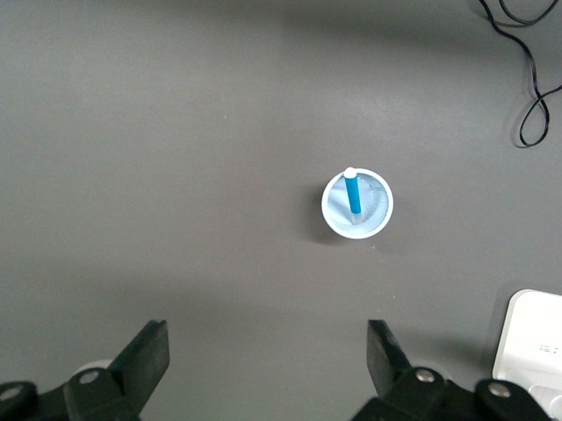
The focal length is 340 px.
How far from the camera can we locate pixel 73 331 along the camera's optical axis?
0.571 m

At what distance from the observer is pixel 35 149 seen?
549 millimetres

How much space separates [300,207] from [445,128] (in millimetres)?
249

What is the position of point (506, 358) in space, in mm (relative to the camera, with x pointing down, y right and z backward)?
(226, 343, -518)

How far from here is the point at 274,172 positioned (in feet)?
1.738

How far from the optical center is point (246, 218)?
0.538 m

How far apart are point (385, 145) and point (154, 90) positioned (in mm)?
369

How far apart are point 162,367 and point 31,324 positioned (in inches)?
23.03

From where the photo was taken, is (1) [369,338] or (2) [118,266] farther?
(2) [118,266]

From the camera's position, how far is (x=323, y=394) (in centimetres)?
55.5

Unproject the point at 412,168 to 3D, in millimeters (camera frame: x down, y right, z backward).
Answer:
(-66, 197, -518)

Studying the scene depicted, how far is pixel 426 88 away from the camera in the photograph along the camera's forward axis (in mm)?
507

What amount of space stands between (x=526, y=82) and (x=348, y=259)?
0.373 metres

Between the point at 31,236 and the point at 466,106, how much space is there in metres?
0.726

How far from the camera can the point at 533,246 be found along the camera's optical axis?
516mm

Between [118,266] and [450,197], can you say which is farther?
[118,266]

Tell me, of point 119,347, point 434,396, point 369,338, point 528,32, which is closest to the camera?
point 434,396

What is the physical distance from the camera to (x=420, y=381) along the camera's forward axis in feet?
0.333

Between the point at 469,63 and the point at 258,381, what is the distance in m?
0.596

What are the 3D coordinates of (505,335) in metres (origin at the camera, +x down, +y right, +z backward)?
(0.192, 0.344, -0.521)

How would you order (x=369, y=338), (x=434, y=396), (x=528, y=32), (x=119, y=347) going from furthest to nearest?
1. (x=119, y=347)
2. (x=528, y=32)
3. (x=369, y=338)
4. (x=434, y=396)

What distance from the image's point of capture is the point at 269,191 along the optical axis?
1.748 ft
